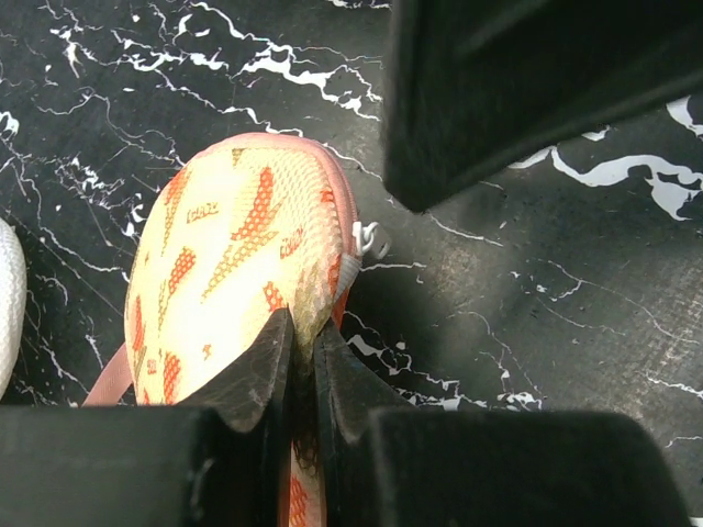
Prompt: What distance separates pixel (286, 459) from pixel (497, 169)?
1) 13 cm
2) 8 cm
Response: 2)

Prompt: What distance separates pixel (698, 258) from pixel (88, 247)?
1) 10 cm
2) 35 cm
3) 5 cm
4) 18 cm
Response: 2)

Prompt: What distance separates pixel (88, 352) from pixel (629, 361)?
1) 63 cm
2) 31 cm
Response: 2)

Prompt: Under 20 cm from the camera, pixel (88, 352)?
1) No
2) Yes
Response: 1)

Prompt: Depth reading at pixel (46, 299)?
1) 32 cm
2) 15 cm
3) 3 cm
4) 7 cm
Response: 1)

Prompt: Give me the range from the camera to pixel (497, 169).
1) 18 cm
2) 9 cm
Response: 2)

